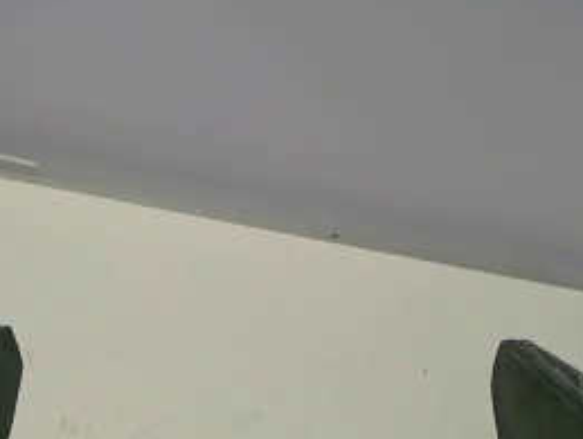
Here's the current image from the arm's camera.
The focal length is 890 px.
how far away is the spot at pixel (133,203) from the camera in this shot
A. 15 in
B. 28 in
B
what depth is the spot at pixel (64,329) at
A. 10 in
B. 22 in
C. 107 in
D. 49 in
B
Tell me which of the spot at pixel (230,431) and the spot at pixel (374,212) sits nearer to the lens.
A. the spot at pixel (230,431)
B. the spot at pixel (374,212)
A
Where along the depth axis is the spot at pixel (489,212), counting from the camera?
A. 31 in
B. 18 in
A
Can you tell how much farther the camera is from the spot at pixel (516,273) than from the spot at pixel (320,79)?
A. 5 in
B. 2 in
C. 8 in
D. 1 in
A
